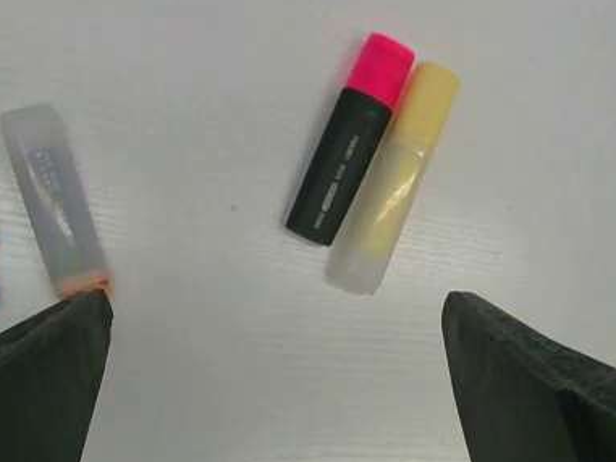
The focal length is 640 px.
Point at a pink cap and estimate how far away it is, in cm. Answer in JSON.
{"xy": [383, 63], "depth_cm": 30.2}
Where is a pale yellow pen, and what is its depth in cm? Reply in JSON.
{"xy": [366, 241], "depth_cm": 30.5}
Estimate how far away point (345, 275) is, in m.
0.308
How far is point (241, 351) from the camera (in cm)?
29.2
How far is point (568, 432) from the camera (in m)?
0.082
